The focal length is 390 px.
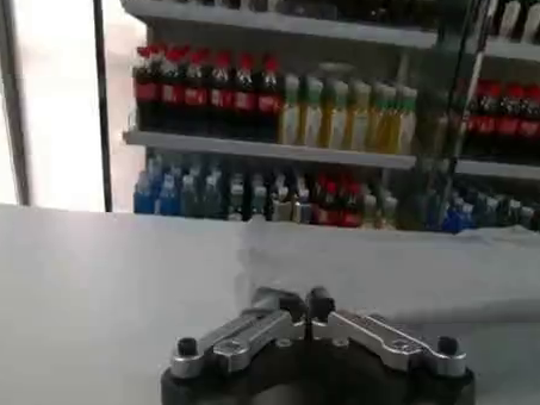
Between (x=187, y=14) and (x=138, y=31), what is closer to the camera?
(x=187, y=14)

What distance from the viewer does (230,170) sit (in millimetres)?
1394

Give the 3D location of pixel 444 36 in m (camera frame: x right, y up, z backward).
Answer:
(0.492, 0.469, -1.095)

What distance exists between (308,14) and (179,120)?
19.21 inches

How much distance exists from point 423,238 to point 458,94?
737mm

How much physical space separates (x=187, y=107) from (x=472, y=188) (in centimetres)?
102.8

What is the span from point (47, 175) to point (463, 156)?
181.2cm

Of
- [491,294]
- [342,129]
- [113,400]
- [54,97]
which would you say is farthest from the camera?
[54,97]

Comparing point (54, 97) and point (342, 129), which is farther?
point (54, 97)

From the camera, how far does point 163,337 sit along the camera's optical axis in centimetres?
27.3

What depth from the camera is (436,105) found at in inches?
44.31

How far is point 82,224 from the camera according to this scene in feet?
1.39

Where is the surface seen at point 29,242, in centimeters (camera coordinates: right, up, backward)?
(-22.9, -3.8, -37.9)

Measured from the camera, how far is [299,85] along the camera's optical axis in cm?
121.6

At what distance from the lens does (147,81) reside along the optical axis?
114.5 cm

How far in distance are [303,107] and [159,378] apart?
3.416ft

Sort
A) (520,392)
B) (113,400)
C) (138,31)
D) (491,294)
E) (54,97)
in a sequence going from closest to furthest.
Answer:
1. (113,400)
2. (520,392)
3. (491,294)
4. (138,31)
5. (54,97)

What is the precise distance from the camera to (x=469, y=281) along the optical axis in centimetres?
38.4

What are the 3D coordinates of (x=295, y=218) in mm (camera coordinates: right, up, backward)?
(83, -52, -1274)

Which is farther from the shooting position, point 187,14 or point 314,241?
point 187,14

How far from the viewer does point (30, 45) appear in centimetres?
170.9

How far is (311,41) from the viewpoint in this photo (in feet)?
4.68

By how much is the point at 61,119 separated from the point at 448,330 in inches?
75.73
